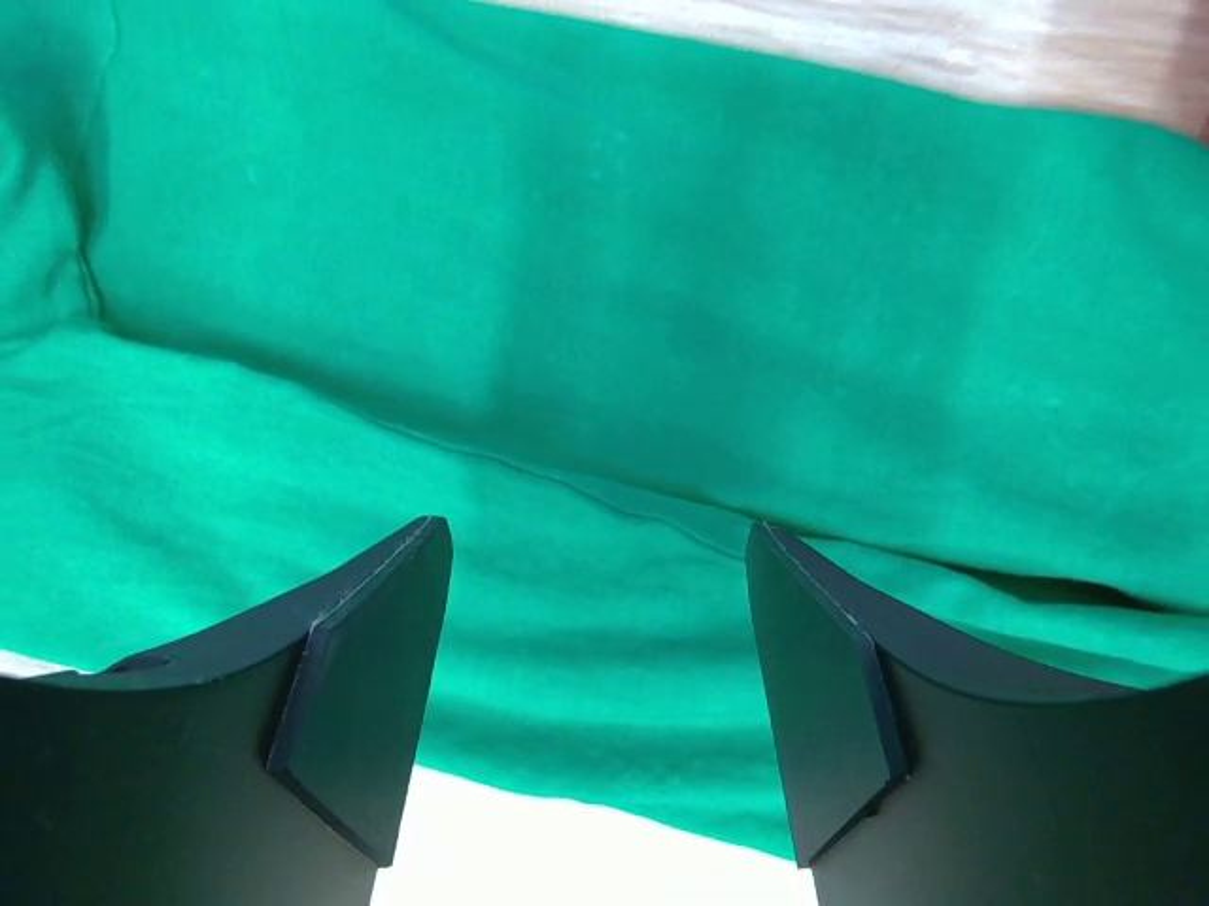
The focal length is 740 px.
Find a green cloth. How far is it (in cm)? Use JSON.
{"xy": [594, 293], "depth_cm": 19.3}
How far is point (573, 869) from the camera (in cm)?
23.1
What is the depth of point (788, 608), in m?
0.119
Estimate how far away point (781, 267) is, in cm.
18.6
